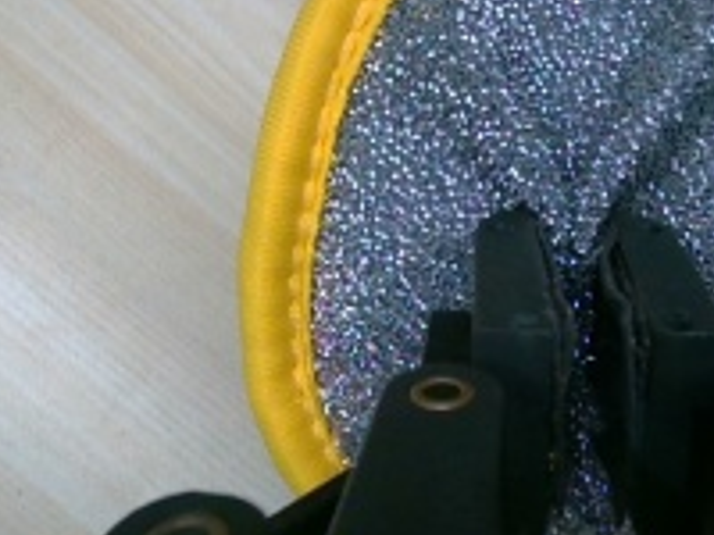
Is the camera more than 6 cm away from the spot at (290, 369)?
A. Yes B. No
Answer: A
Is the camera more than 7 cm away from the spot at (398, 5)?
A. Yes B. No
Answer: A
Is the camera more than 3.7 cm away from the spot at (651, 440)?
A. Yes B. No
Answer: A
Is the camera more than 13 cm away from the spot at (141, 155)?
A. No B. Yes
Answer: B
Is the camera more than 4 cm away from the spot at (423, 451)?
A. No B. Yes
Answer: B
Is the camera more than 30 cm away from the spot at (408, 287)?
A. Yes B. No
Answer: B
